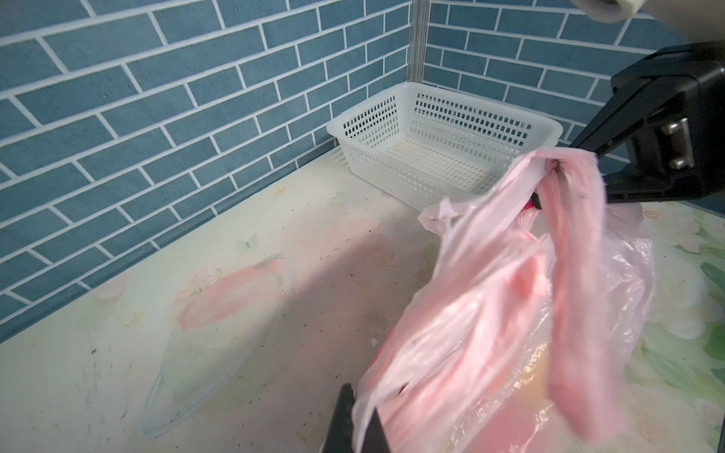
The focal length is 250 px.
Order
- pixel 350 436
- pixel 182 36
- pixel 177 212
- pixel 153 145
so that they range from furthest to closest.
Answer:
pixel 177 212
pixel 153 145
pixel 182 36
pixel 350 436

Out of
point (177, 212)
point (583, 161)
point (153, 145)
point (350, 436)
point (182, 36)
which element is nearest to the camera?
point (350, 436)

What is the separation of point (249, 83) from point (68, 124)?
26.8 centimetres

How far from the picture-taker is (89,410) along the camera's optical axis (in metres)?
0.323

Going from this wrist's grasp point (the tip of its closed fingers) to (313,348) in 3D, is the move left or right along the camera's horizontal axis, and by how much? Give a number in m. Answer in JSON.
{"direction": "left", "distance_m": 0.055}

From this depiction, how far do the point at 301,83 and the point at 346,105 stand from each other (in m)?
0.144

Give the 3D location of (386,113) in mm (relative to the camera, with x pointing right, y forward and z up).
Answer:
(75, 599, 287)

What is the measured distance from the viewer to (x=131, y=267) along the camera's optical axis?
0.502m

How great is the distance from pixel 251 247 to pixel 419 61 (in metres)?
0.667

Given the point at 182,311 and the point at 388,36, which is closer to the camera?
the point at 182,311

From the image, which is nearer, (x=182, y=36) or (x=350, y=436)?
(x=350, y=436)

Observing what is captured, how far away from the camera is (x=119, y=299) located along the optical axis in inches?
16.92

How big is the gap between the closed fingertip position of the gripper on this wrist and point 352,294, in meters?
0.286

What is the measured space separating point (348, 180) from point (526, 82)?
18.11 inches

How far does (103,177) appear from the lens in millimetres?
410

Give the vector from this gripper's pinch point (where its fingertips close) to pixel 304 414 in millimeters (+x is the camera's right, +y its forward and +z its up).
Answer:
(-57, 198, -135)

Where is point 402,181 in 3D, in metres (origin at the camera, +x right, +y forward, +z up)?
(0.084, 0.443, 0.099)

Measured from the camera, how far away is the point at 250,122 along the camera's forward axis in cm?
51.6

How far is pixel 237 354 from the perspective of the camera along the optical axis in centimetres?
34.4

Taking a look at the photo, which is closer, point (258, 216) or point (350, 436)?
point (350, 436)

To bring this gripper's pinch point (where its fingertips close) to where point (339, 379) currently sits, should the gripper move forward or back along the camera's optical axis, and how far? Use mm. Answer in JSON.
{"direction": "forward", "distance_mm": 216}

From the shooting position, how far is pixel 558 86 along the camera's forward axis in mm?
539

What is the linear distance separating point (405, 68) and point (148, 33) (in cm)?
60.9

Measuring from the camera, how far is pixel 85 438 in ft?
0.991

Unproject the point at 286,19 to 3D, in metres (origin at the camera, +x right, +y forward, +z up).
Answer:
(-0.126, 0.469, 0.387)

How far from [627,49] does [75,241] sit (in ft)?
3.276

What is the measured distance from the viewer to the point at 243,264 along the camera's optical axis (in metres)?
0.436
